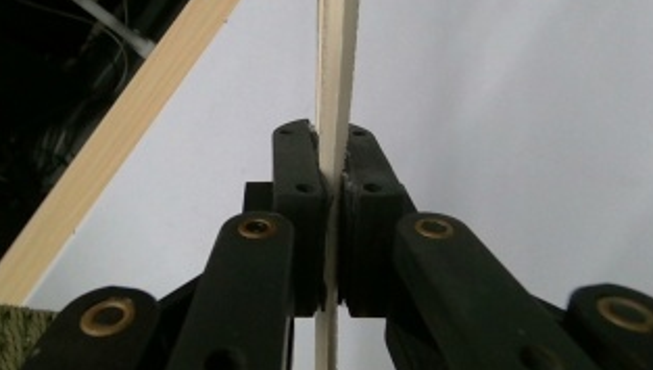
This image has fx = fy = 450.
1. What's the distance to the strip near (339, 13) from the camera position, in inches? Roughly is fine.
3in
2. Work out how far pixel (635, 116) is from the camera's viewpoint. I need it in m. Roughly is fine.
0.18m
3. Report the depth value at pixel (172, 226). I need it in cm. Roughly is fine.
29cm
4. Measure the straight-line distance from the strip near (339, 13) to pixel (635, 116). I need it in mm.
158mm
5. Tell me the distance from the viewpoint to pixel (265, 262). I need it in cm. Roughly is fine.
7cm
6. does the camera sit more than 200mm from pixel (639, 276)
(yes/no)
no
